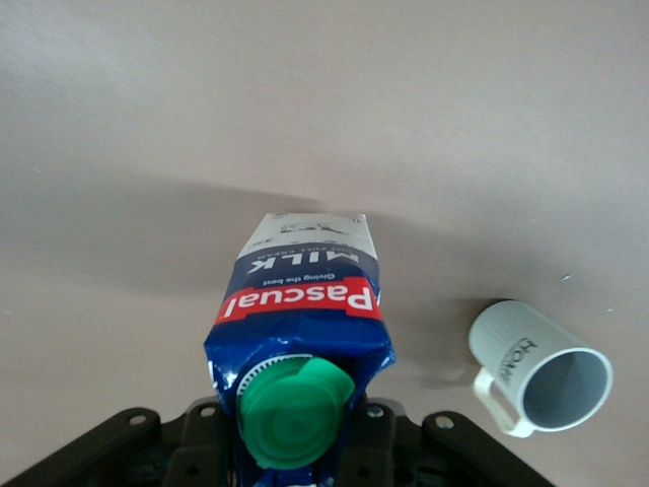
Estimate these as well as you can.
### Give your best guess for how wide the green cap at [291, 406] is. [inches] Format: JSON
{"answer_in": 1.1}

